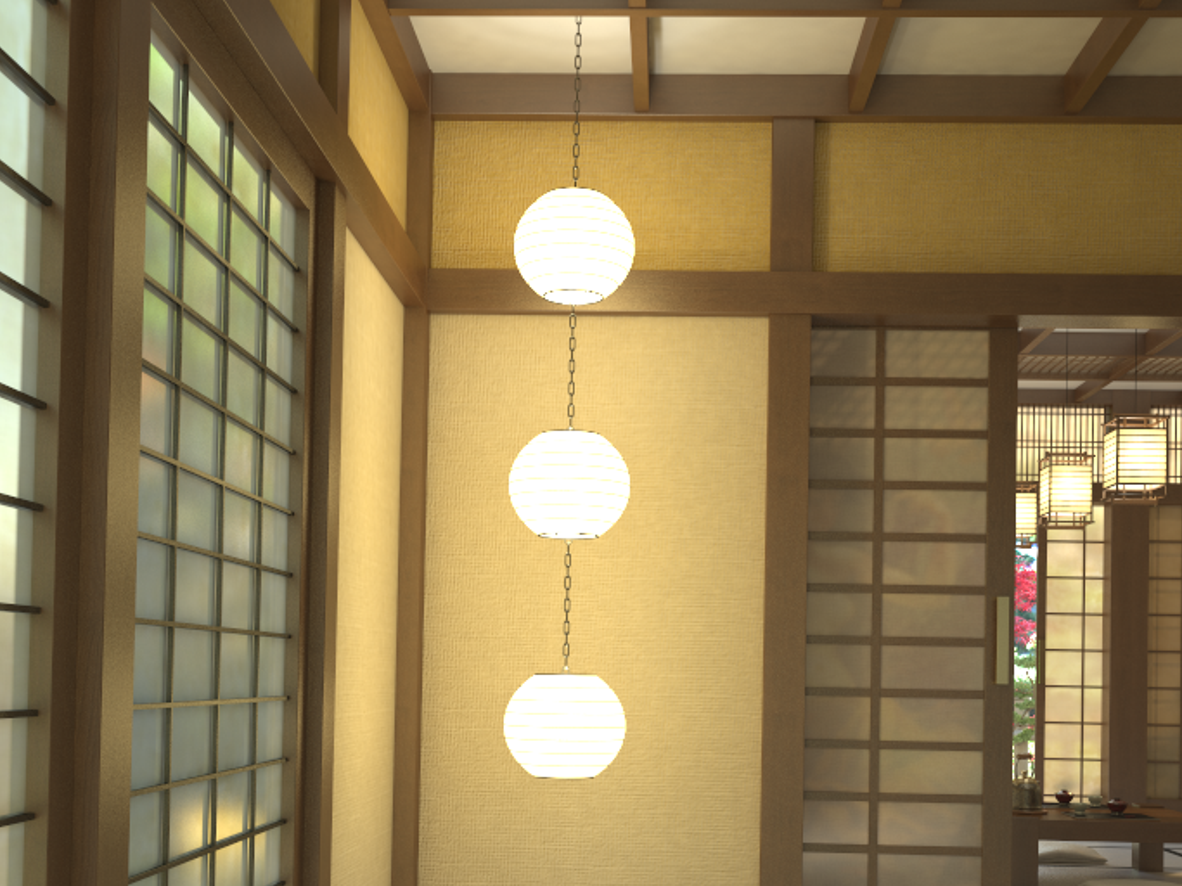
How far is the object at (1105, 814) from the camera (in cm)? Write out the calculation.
Edge pixels: (1048, 812), (1161, 807)
True size ≈ 55.6 cm
Apparent size = √((1161 - 1048)² + (812 - 807)²) = 113 px
Focal length ≈ 1530 px
Distance from the camera = focal length × true size / apparent size = 1530 × 55.6 / 113 = 752.8 cm
